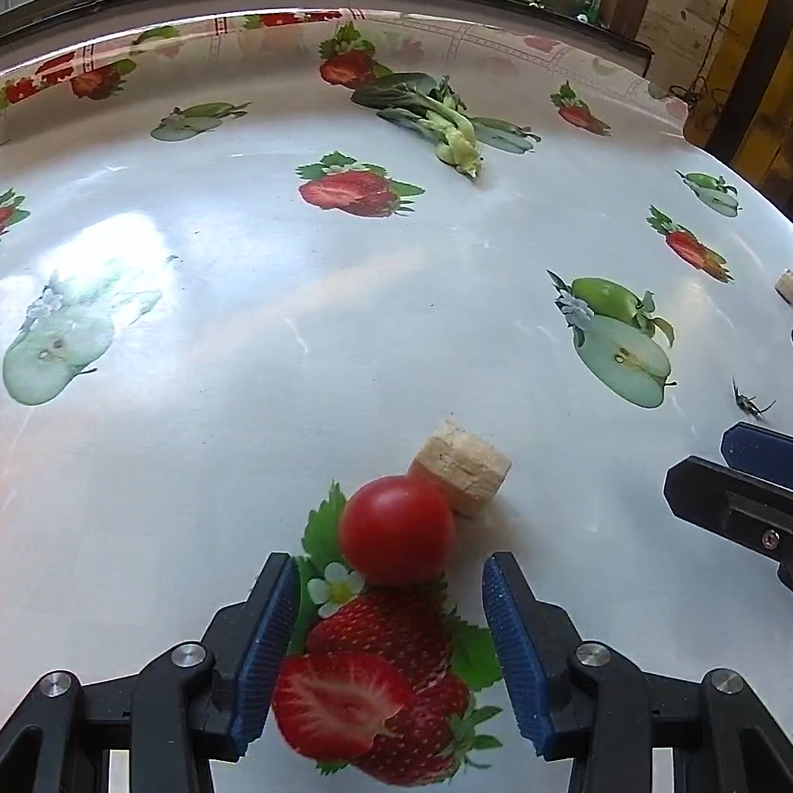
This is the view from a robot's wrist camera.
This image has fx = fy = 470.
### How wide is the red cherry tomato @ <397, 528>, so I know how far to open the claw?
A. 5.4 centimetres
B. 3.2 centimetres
B

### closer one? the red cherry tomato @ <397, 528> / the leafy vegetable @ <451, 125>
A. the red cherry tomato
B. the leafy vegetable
A

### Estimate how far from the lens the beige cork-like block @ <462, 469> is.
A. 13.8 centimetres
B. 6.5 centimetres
A

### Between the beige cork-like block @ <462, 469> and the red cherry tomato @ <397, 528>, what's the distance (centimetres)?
2.9 centimetres

